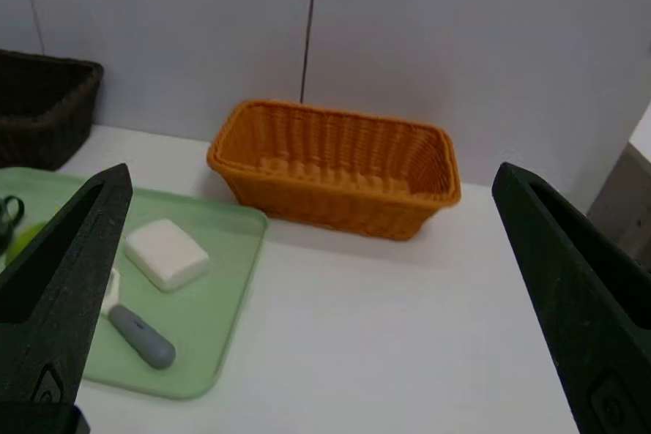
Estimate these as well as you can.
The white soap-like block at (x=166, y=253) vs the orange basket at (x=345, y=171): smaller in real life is the white soap-like block.
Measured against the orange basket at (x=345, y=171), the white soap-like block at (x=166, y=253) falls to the left in the image.
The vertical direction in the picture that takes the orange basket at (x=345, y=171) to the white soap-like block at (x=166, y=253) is down.
